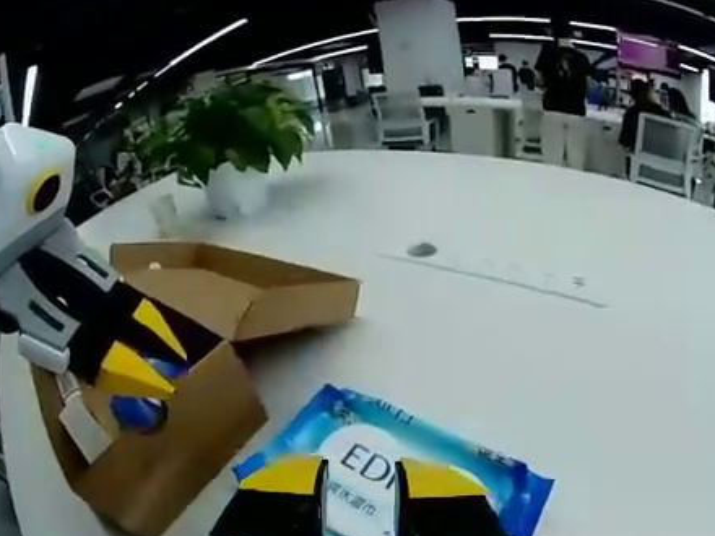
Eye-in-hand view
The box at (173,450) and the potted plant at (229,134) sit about 576 mm from each other.
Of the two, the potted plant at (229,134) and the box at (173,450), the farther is the potted plant.
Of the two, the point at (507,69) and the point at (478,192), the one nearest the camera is the point at (478,192).
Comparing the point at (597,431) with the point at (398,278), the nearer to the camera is the point at (597,431).
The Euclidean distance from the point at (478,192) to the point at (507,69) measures 5121 mm.
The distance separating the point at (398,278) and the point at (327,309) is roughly 141 mm.
